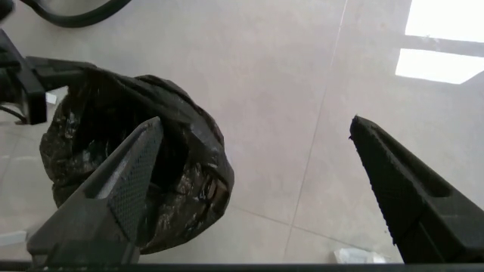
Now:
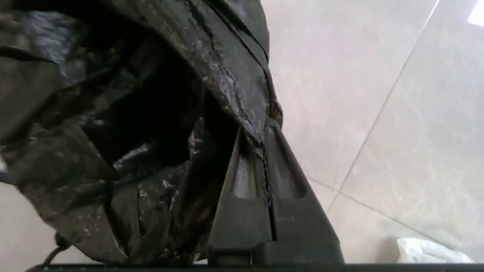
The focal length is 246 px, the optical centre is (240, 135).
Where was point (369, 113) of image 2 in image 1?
[299, 168]
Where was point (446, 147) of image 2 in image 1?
[350, 183]
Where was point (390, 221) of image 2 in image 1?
[329, 240]
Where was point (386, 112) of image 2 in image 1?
[309, 166]
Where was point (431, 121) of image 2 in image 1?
[337, 167]
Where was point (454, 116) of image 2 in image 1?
[350, 163]
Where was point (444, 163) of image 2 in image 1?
[351, 193]
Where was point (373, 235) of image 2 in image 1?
[321, 253]
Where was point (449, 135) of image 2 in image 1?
[350, 175]
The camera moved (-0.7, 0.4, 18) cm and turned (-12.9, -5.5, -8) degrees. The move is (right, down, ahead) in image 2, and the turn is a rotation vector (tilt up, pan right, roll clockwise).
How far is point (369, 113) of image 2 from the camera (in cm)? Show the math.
Same point in image 1: (299, 168)
Lens distortion: small
With the camera's turn undone = (299, 168) rotated by (12.9, 5.5, 8) degrees = (323, 122)
Parallax in x = 323 - 369 = -46 px
Pixels from centre = 323 - 240 = 83 px
Depth = (focal length * move right - pixels from centre * move ahead) / parallax = (246 * (-0.7) - 83 * 18) / (-46) = (-172.2 - 1494) / (-46) = -1666.2 / (-46) = 36.2 cm
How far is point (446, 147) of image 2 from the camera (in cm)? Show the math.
Same point in image 1: (350, 183)
Lens distortion: small
With the camera's turn undone = (350, 183) rotated by (12.9, 5.5, 8) degrees = (372, 145)
Parallax in x = 372 - 446 = -74 px
Pixels from centre = 372 - 240 = 132 px
Depth = (focal length * move right - pixels from centre * move ahead) / parallax = (246 * (-0.7) - 132 * 18) / (-74) = (-172.2 - 2376) / (-74) = -2548.2 / (-74) = 34.4 cm
